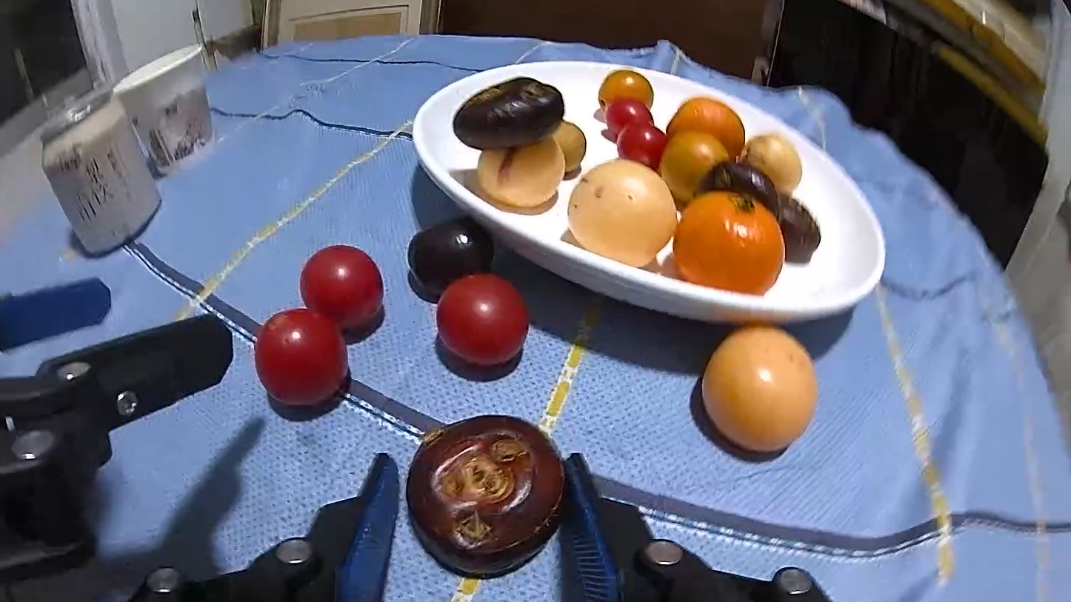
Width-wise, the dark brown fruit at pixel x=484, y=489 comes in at 39 mm.
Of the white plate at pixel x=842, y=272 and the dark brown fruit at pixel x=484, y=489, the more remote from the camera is the white plate.
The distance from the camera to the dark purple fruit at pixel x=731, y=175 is 160 mm.
